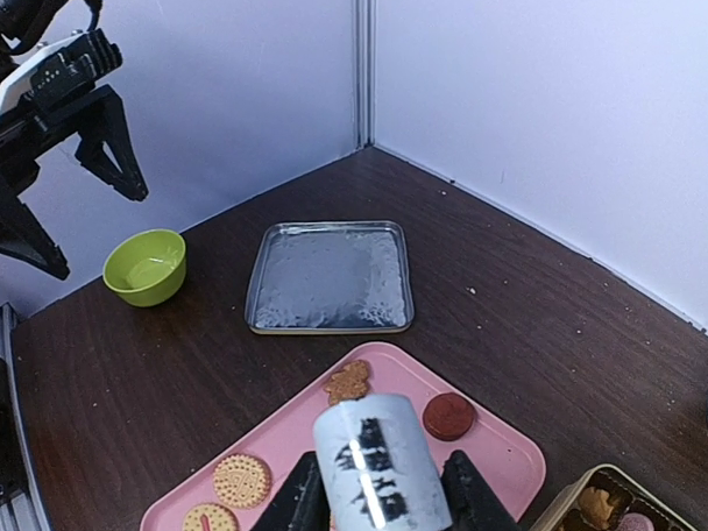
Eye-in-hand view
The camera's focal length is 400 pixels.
Scanning the camera image from right to left, does the tan cookie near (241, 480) show up earlier than the gripper? No
Stitching this image onto the right end of a panorama, would the tan cookie sit nearer the stitch line than the far edge? Yes
